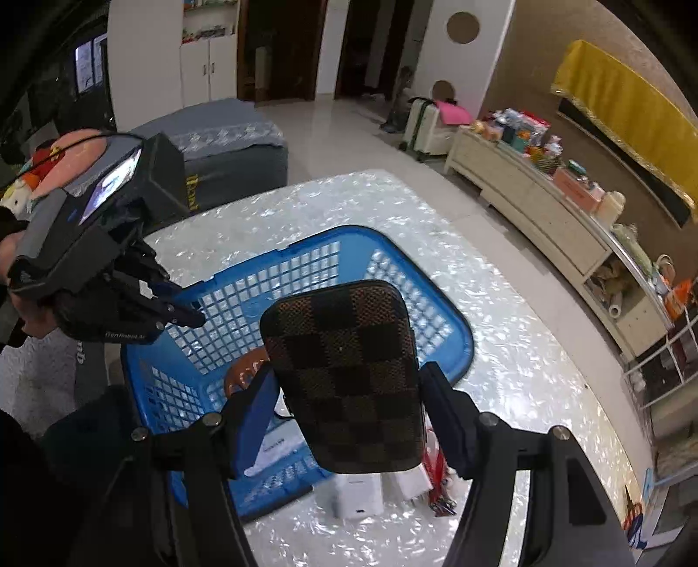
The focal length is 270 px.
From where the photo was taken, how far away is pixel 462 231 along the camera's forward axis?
4.337 feet

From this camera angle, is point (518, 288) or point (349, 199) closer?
point (349, 199)

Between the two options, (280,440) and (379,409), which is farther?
(280,440)

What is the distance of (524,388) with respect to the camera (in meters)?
0.34

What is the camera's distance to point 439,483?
0.23 meters

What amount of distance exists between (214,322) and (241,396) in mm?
200

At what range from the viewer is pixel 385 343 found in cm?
9.5

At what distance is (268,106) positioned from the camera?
2.30m

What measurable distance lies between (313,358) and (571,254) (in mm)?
1674

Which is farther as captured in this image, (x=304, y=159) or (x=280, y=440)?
(x=304, y=159)

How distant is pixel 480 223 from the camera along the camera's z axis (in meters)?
1.40

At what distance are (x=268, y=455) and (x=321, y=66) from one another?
3328mm

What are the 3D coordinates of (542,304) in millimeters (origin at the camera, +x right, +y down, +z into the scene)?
(970, 40, 1109)

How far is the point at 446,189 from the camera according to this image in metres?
1.56

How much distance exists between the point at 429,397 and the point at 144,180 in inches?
6.95

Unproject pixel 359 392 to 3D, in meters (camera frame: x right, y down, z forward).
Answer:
(0.003, 0.038, 0.102)

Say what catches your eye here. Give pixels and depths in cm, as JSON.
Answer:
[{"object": "checkered case", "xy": [345, 375], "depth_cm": 10.1}]

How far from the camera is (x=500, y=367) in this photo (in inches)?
13.93
